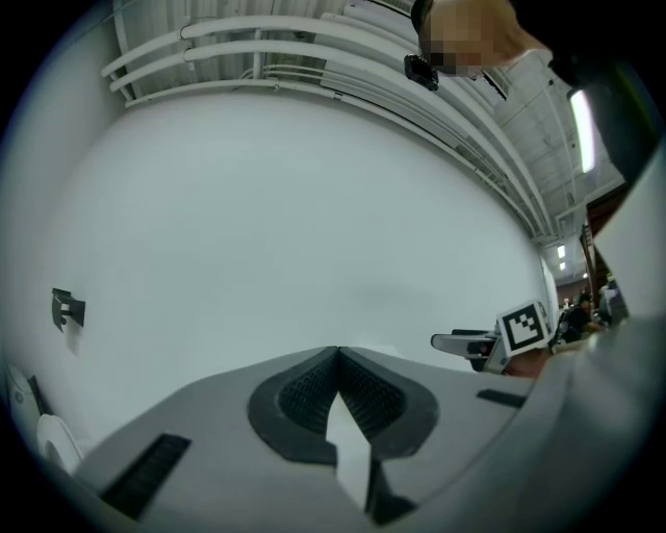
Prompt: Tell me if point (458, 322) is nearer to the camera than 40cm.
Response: nope

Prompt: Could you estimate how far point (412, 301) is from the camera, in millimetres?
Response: 503mm

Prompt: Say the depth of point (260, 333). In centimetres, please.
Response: 35.5cm

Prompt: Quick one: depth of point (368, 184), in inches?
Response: 23.8in

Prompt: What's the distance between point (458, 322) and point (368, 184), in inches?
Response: 27.4in

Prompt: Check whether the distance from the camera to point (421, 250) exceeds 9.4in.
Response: yep

